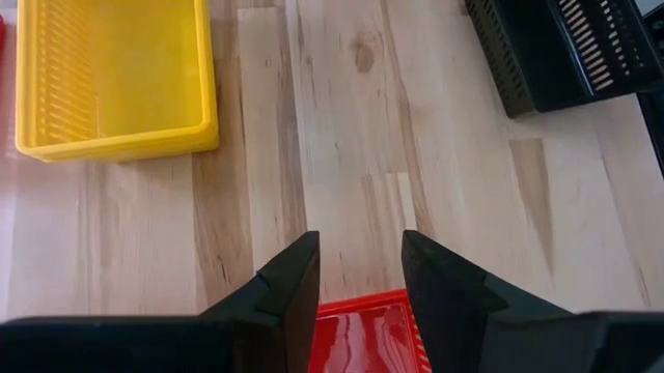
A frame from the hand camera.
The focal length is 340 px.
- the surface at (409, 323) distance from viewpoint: 25.5 centimetres
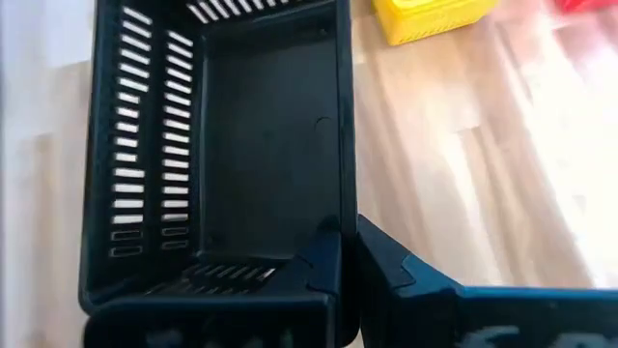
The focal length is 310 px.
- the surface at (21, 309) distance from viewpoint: 26.2 centimetres
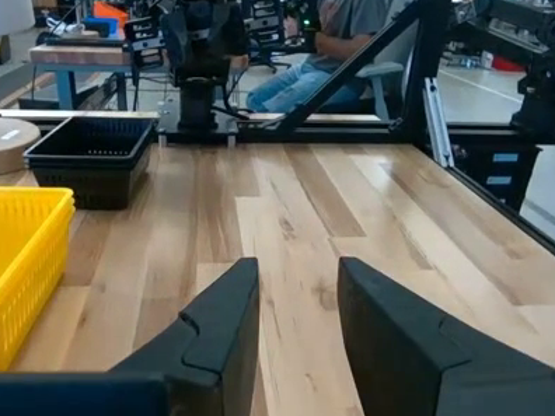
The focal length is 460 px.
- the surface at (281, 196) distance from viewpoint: 55.7 centimetres
